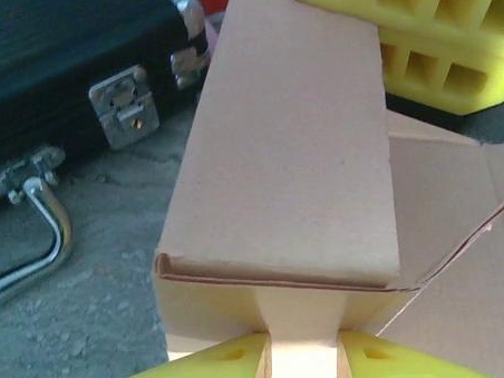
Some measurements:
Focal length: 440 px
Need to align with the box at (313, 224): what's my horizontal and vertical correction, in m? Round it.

0.00 m right, 0.03 m up

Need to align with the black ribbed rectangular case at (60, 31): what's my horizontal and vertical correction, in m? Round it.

0.10 m left, 0.05 m up

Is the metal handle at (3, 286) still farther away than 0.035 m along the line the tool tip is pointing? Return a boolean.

true

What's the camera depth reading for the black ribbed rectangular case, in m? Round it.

0.18 m

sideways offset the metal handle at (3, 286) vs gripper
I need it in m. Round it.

0.12 m left

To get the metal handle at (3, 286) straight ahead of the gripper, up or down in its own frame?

down

